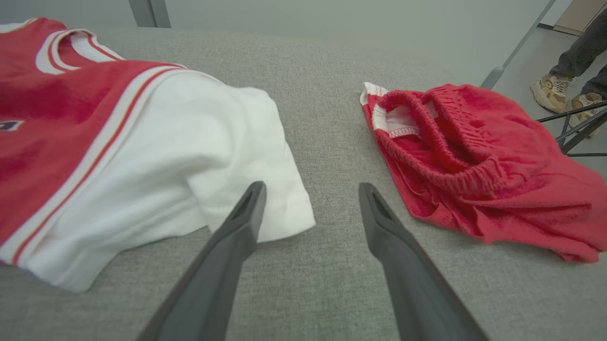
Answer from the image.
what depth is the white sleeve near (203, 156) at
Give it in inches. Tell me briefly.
The camera sees the white sleeve near (203, 156) at a depth of 4.0 in.
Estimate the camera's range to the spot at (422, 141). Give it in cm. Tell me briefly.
The distance from the camera to the spot at (422, 141) is 17.3 cm.
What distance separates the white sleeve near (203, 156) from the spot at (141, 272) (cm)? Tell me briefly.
Straight-line distance, the white sleeve near (203, 156) to the spot at (141, 272): 6.1 cm.
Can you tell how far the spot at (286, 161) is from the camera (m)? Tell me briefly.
Along the camera's viewing axis, the spot at (286, 161) is 0.116 m out.
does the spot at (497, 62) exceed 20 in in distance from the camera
yep
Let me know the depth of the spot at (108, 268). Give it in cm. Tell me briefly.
From the lens, the spot at (108, 268) is about 10.4 cm away.
